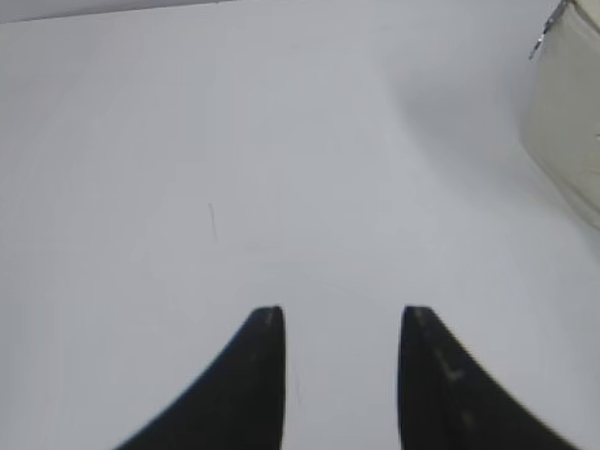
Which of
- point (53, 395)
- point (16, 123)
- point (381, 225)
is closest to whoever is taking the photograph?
point (53, 395)

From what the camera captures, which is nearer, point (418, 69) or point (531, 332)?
point (531, 332)

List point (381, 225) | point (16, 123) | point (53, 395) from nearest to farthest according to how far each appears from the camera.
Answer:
point (53, 395), point (381, 225), point (16, 123)

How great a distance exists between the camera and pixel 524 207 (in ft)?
1.50

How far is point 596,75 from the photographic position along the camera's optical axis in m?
0.38

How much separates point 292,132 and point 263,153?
3.5cm

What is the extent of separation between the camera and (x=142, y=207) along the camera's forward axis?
47.6 centimetres

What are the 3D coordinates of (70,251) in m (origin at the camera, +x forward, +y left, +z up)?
(0.452, 0.163, -0.018)

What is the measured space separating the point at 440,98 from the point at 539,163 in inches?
4.33

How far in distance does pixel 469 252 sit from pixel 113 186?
0.28 metres

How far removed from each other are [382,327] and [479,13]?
39.8 centimetres

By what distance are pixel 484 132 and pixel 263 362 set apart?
459 mm

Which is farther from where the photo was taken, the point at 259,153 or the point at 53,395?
the point at 259,153

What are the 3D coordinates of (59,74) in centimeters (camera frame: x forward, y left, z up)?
(59.3, 22.9, 14.4)

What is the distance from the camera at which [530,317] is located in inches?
15.63

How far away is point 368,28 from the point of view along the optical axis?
623mm

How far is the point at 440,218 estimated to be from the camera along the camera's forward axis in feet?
1.49

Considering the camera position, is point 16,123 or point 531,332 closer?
point 531,332

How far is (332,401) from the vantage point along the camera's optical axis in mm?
368

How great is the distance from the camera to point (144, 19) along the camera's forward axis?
2.139 ft

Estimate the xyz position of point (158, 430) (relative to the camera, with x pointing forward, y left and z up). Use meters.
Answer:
(0.079, 0.017, -0.025)

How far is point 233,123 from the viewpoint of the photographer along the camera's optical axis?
53.5cm

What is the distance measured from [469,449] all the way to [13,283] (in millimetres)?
422
